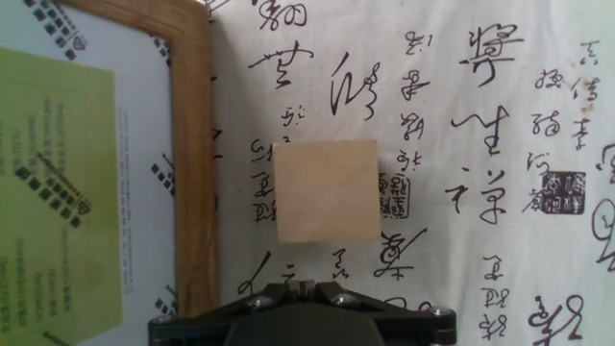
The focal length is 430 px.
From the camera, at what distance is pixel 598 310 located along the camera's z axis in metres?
0.312

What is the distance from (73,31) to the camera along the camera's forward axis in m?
0.222

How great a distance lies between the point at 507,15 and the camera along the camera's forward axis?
0.314 m

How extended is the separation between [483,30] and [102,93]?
257mm

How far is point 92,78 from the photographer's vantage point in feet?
0.762

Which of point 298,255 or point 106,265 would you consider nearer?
point 106,265

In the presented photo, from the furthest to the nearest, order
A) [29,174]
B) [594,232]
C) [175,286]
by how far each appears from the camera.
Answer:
[594,232] > [175,286] > [29,174]

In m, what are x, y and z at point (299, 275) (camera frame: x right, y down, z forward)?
(-0.008, 0.077, 0.315)

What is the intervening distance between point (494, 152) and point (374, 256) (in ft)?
0.376

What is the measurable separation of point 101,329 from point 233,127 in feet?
0.501

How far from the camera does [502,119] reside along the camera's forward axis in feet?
1.031

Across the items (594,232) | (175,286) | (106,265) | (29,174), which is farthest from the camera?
(594,232)

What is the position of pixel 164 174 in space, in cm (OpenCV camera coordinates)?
(-9.4, 0.3, 28.1)

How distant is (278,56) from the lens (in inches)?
12.46

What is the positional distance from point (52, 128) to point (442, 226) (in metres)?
0.251

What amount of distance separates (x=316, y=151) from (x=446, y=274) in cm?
13.8

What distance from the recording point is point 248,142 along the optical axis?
1.040ft

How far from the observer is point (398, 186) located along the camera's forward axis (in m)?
0.315

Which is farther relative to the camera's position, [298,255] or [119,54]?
[298,255]

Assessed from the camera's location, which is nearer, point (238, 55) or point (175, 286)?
point (175, 286)

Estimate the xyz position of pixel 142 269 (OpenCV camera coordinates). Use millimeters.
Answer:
(-101, 61, 264)

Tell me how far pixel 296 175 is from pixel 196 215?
0.272 feet

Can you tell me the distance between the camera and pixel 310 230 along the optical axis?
0.864 ft
